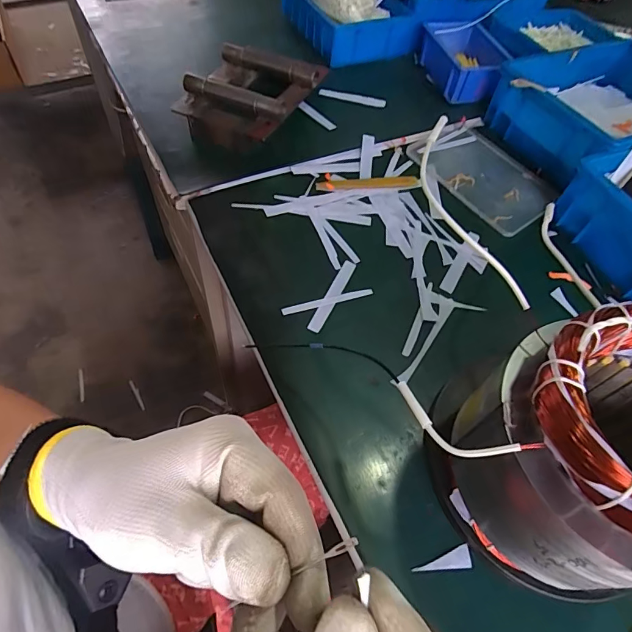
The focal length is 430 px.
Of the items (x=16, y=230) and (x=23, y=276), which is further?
(x=16, y=230)

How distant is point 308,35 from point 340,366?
1.934ft

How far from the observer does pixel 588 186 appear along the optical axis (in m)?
0.492

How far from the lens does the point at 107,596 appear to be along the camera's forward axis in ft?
0.798

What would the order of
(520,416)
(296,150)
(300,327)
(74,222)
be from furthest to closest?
(74,222) → (296,150) → (300,327) → (520,416)

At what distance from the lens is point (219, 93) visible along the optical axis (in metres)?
0.539

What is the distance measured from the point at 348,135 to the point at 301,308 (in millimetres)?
280

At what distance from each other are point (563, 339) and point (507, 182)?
38.7 centimetres

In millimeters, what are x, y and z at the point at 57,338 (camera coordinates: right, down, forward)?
(-773, 67, 1269)

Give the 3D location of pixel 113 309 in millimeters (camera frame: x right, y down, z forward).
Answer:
(-628, -20, 1318)

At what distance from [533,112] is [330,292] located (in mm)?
383

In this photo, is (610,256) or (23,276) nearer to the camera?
(610,256)

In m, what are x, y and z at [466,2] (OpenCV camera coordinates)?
(0.235, -0.489, 0.671)

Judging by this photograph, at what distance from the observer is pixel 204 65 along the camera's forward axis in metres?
0.642

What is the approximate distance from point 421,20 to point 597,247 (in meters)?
0.461

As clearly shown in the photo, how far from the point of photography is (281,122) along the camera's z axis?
0.537 meters

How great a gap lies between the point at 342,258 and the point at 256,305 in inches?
4.49

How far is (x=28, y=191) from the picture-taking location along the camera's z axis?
1.588 meters

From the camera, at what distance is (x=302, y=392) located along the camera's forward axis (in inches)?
16.23

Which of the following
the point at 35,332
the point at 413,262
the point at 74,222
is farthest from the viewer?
the point at 74,222

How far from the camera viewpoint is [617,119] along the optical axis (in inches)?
23.10

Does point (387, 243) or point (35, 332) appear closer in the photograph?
point (387, 243)

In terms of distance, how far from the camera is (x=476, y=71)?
2.003 ft
